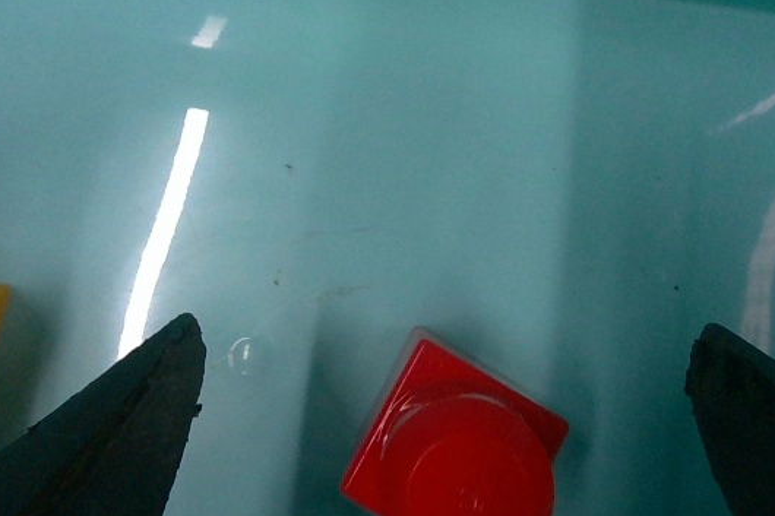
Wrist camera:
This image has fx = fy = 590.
Relative to the gripper's fingertips, the red block @ (455, 462) is positioned 0.1 cm to the right, 0.5 cm down and 2.0 cm back.
